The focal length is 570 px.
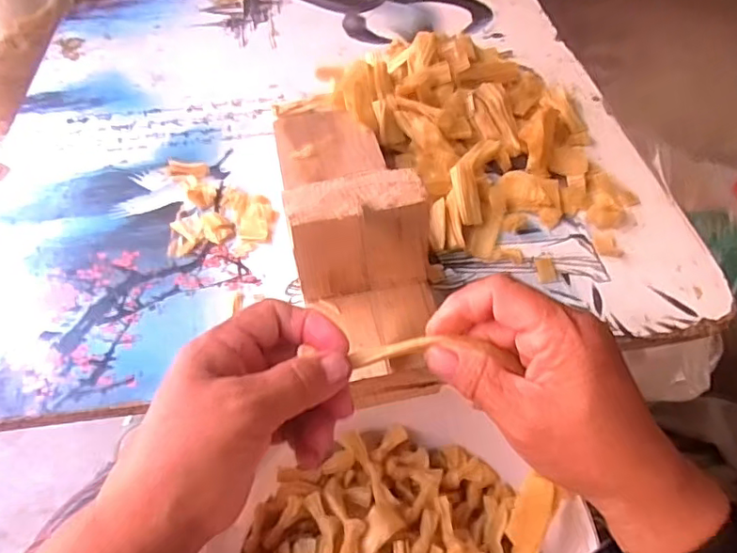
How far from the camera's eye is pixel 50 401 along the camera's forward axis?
1.224ft

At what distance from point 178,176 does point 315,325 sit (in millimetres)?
292

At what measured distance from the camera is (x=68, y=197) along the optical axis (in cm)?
49.9

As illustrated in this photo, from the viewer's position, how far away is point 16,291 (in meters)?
0.43

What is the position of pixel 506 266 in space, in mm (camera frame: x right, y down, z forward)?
(103, -7, 428)

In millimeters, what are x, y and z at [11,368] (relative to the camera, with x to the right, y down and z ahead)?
(-245, 63, 392)

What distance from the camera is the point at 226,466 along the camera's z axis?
0.23 metres

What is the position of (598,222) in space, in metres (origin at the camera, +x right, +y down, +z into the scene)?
(0.180, -0.042, 0.446)

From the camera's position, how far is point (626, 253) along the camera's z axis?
1.416 ft

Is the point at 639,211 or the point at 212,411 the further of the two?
the point at 639,211

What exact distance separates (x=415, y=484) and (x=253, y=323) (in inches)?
14.69

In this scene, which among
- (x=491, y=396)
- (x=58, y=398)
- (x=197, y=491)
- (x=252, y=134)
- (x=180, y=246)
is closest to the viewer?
(x=197, y=491)

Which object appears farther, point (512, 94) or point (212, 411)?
point (512, 94)

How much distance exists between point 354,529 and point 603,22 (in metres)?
1.73

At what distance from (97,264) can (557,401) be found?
36.3 cm

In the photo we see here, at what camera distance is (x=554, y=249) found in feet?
1.44

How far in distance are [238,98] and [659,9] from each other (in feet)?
5.41

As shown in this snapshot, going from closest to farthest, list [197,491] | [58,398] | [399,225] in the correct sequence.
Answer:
[197,491]
[399,225]
[58,398]

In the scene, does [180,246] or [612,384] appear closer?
[612,384]

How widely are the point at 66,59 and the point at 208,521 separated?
0.60 meters

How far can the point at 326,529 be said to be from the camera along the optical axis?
510mm

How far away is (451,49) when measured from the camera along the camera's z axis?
1.805ft

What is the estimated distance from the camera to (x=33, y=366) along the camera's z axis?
15.44 inches
